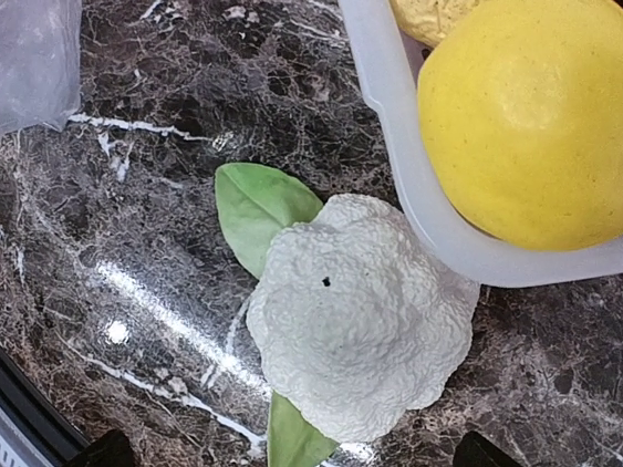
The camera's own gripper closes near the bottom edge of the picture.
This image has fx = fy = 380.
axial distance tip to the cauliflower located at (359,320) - 0.05 m
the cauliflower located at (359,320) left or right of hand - Right
